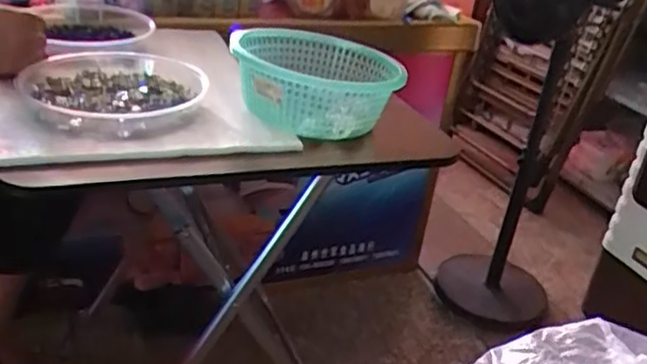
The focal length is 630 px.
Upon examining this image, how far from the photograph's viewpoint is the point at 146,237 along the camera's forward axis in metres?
1.316

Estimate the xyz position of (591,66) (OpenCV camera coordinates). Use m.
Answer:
(0.873, -0.375, 2.067)

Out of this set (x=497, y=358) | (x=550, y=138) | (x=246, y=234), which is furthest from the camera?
(x=550, y=138)

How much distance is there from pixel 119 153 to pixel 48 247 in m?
0.659

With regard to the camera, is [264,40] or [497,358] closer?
[497,358]

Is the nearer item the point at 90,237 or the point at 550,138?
the point at 90,237

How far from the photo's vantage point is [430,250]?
1.939 metres

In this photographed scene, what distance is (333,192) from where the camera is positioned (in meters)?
1.485

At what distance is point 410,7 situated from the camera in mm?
1490

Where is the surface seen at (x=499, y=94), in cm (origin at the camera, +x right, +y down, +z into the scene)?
(69.0, -34.1, 248.6)

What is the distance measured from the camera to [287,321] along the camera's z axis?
1580mm

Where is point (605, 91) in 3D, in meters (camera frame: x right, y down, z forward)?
(0.945, -0.303, 2.127)

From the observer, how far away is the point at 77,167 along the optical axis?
71.1 centimetres

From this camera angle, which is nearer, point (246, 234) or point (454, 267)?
point (246, 234)

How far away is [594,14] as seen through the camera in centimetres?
194.0

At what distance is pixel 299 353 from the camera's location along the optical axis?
145.9 centimetres

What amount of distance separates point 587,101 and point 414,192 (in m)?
0.878

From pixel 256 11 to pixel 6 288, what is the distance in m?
0.759

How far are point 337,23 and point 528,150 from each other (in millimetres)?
572

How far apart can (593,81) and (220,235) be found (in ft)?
4.624

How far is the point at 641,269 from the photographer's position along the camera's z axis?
4.302 ft

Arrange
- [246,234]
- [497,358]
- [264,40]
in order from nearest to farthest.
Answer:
[497,358], [264,40], [246,234]

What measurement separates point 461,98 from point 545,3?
1179mm
